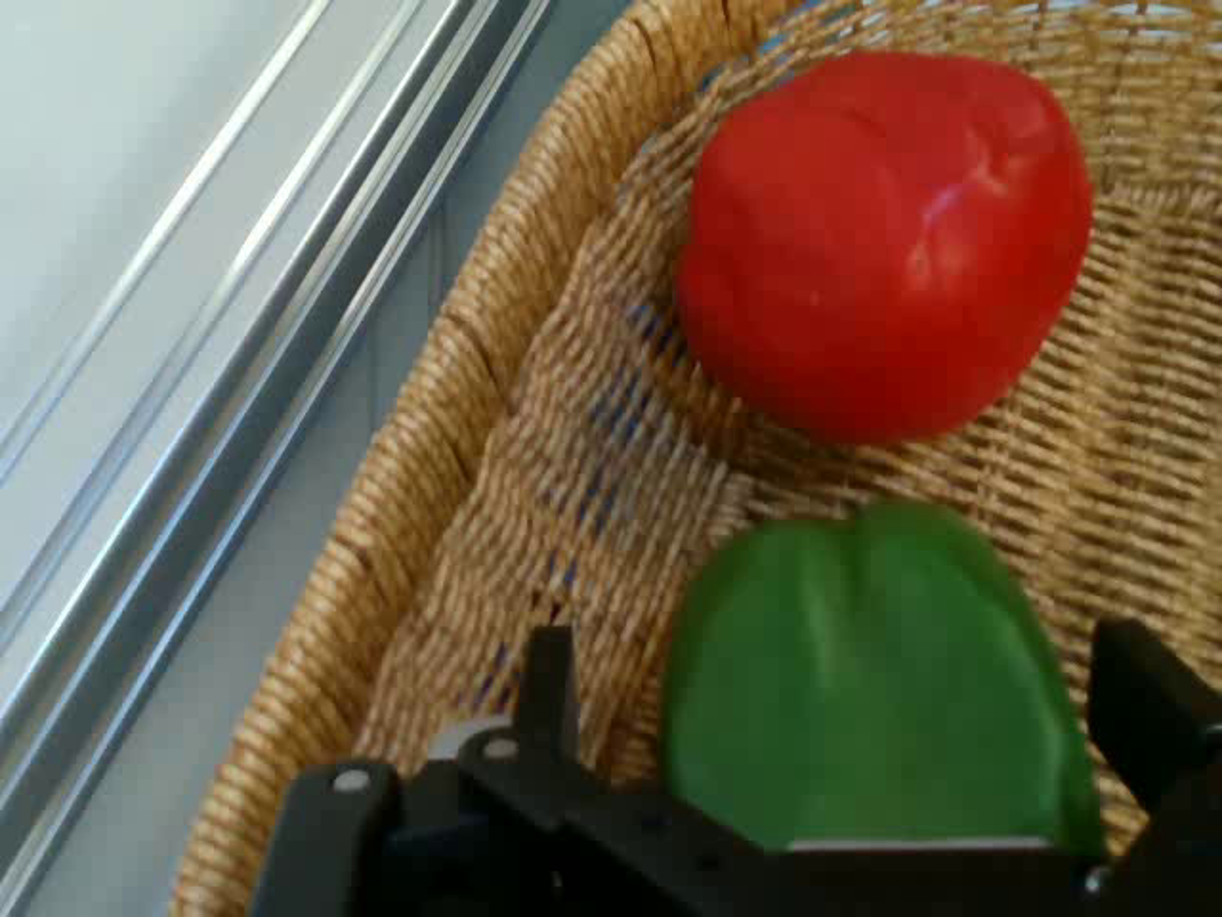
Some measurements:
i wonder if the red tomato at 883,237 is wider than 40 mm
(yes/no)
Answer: Yes.
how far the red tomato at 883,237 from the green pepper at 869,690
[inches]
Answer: Roughly 3.1 in.
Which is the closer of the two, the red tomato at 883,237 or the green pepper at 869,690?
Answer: The green pepper.
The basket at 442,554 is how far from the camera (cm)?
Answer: Roughly 20.5 cm.
